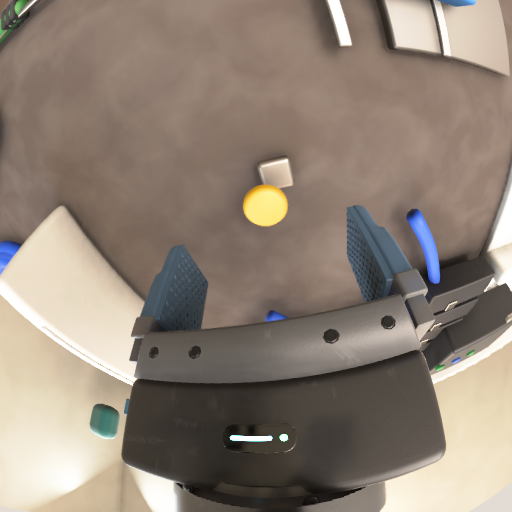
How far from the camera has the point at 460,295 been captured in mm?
201

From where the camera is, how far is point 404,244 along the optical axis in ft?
0.72

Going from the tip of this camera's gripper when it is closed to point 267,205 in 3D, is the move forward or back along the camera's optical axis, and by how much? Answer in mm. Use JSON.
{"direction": "forward", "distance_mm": 20}

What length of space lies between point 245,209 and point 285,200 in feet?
0.10

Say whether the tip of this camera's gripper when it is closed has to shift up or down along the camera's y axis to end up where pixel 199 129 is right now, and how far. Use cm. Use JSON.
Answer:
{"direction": "up", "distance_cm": 9.0}

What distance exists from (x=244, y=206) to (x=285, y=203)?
0.03 m

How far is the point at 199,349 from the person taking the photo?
0.07m

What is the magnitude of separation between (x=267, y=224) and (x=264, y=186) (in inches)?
1.15

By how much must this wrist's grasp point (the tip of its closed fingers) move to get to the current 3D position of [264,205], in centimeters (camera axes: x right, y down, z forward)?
(-0.2, -3.1, 2.0)

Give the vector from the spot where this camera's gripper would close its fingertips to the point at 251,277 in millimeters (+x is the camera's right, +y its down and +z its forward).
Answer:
(-13, 29, 124)

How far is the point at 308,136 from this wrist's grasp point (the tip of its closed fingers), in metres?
0.09

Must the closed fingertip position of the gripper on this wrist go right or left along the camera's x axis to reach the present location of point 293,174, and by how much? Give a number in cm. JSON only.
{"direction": "right", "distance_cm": 2.2}

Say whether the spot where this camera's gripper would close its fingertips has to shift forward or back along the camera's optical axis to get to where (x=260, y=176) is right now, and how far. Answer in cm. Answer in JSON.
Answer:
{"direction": "forward", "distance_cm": 3.1}

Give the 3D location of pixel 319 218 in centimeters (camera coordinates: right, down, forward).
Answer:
(5.9, -3.5, 19.8)

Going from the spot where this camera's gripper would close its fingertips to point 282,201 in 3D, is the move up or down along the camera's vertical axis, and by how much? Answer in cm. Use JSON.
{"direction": "up", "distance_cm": 3.4}

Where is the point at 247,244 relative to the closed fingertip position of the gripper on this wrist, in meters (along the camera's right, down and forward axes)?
(-0.016, -0.008, 0.089)

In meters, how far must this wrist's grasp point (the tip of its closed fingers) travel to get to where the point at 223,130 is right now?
0.10

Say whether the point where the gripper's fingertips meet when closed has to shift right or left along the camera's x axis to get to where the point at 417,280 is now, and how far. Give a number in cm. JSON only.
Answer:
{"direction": "right", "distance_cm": 5.1}

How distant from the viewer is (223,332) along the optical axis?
0.226 ft

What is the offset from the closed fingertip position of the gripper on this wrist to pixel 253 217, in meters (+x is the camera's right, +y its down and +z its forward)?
(-0.009, -0.024, 0.027)
